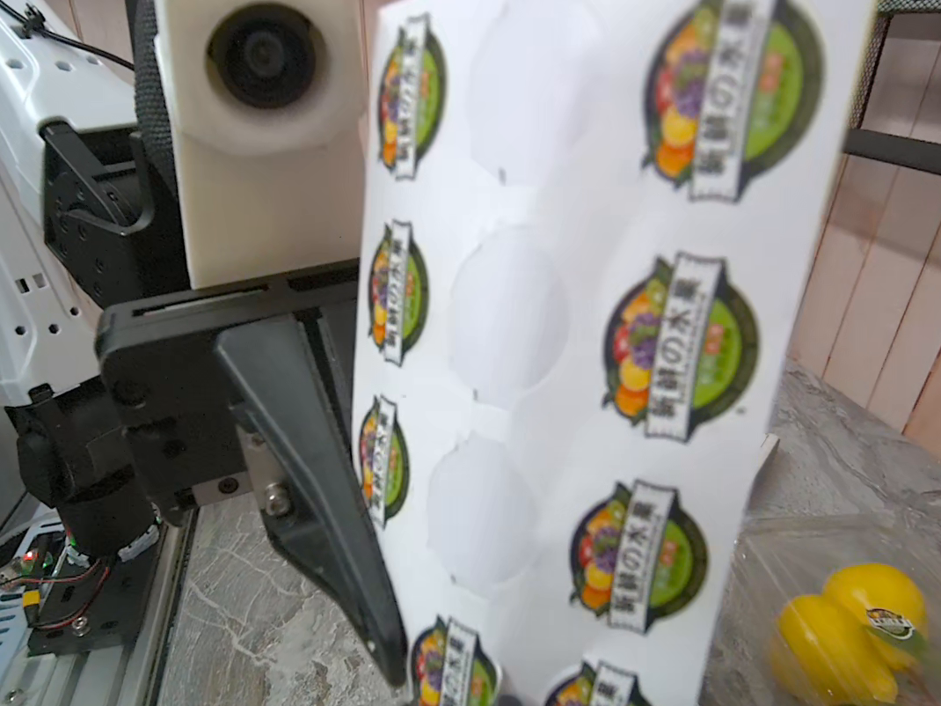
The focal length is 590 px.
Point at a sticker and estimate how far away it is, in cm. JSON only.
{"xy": [735, 69], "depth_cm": 6.0}
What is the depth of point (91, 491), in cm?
43.8
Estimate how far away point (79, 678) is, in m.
0.396
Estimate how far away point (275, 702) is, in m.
0.380
